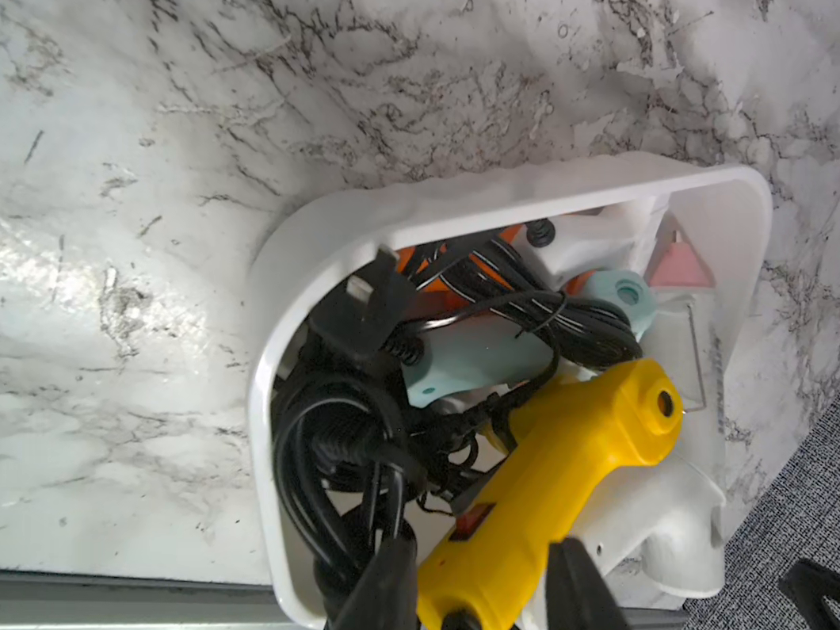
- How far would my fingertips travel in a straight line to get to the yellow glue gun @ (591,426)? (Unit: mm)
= 89
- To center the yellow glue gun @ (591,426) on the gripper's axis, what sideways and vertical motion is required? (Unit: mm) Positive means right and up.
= (39, -36)
